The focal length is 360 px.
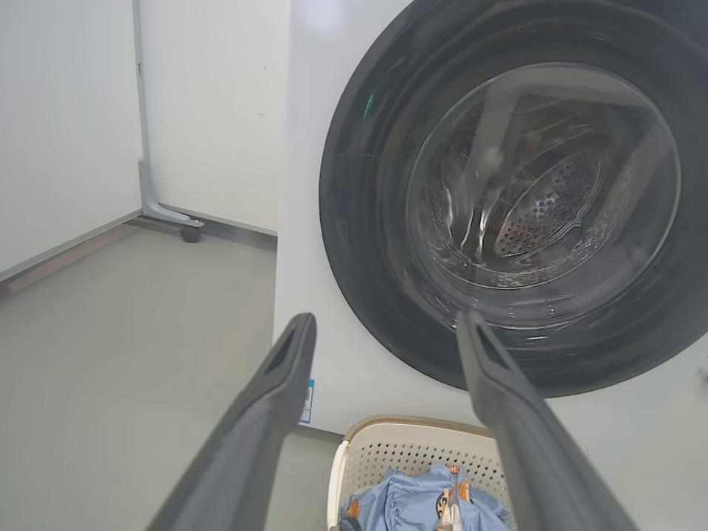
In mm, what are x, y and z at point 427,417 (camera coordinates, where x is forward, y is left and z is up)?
(426, -86, -178)

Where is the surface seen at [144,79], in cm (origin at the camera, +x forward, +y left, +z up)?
(81.8, 46.7, 41.7)

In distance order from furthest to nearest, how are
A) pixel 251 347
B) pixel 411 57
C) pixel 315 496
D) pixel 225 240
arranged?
pixel 225 240 > pixel 251 347 > pixel 315 496 > pixel 411 57

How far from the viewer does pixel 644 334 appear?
30.3cm

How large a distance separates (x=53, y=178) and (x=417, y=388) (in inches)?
30.12

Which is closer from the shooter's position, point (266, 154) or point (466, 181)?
point (466, 181)

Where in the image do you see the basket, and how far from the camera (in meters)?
[415, 446], 0.413 meters

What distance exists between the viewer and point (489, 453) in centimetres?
43.0

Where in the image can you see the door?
(363, 222)

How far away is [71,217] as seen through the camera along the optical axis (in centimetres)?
76.2

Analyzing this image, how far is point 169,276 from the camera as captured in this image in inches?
31.67

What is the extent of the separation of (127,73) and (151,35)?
97 millimetres

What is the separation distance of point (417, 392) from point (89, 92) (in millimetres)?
823

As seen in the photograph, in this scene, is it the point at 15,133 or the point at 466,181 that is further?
the point at 15,133

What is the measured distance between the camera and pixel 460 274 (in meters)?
0.385

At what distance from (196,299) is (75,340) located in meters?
0.203

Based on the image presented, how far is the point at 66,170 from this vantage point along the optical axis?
72.2 cm

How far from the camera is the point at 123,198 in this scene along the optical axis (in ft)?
2.880

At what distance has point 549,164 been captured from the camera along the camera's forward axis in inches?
13.01
